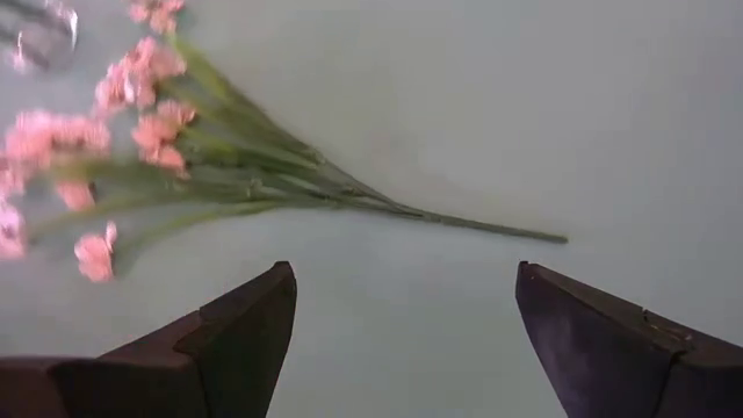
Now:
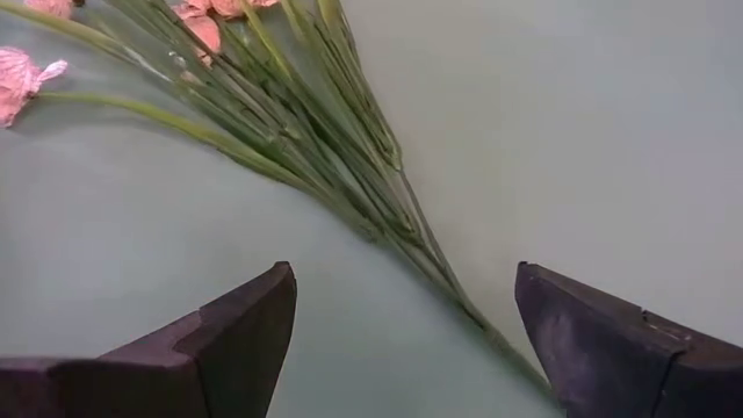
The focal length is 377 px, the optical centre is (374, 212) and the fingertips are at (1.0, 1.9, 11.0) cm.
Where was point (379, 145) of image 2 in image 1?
[306, 156]
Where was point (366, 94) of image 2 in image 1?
[282, 133]
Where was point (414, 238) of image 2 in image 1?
[357, 193]
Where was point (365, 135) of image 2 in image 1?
[295, 155]
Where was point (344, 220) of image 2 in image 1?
[315, 207]
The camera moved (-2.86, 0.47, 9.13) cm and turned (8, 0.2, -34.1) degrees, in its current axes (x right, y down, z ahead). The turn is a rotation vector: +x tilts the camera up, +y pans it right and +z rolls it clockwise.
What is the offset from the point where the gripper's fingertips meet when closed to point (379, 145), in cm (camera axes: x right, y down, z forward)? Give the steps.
Same point in image 1: (306, 156)
Lens distortion: small
Without the rotation = (306, 156) rotated by (-8, -0.2, 34.1) degrees = (333, 178)
Disparity in x = 333 - 379 = -46 px
Pixels from centre = 333 - 374 = -41 px
Depth = (focal length * move right - pixels from centre * move ahead) / disparity = (377 * (-2.86) - (-41) * 9.13) / (-46) = (-1078.22 - (-374.33)) / (-46) = -703.89 / (-46) = 15.3 cm
Right of the camera = (x - centre x) * depth / focal length = (379 - 374) * 15.3 / 377 = 0.2 cm
Down from the camera = (y - centre y) * depth / focal length = (145 - 212) * 15.3 / 377 = -2.7 cm
From the fingertips = (right, down, depth) - fingertips = (0.2, -2.7, 15.3) - (1.0, 1.9, 11.0) = (-0.8, -4.6, 4.3) cm
Would closing now pinch that exact spot? no
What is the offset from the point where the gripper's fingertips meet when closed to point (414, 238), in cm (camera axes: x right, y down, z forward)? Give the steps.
Same point in image 1: (357, 193)
Lens distortion: small
Without the rotation = (357, 193) rotated by (-8, -0.2, 34.1) degrees = (354, 236)
Disparity in x = 354 - 414 = -60 px
Pixels from centre = 354 - 374 = -20 px
Depth = (focal length * move right - pixels from centre * move ahead) / disparity = (377 * (-2.86) - (-20) * 9.13) / (-60) = (-1078.22 - (-182.6)) / (-60) = -895.62 / (-60) = 14.9 cm
Right of the camera = (x - centre x) * depth / focal length = (414 - 374) * 14.9 / 377 = 1.6 cm
Down from the camera = (y - centre y) * depth / focal length = (238 - 212) * 14.9 / 377 = 1.0 cm
From the fingertips = (right, down, depth) - fingertips = (1.6, 1.0, 14.9) - (1.0, 1.9, 11.0) = (0.6, -0.9, 3.9) cm
Would closing now pinch that exact spot? no
